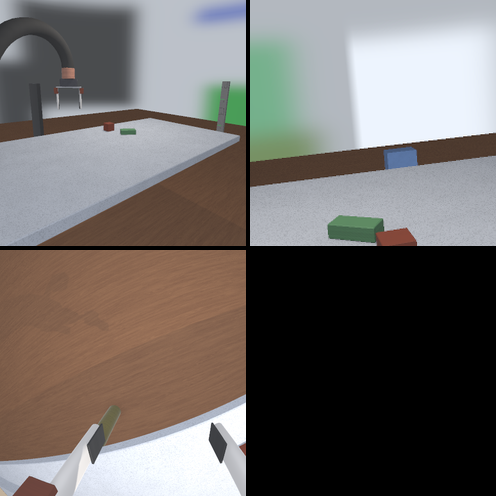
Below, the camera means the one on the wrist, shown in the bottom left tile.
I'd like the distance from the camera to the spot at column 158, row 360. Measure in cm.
94.3

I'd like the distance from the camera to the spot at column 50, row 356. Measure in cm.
110.4

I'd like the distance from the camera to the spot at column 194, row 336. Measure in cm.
86.5

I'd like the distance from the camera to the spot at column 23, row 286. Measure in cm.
105.6

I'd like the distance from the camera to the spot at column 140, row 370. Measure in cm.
98.0

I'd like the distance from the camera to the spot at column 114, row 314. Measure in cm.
94.4

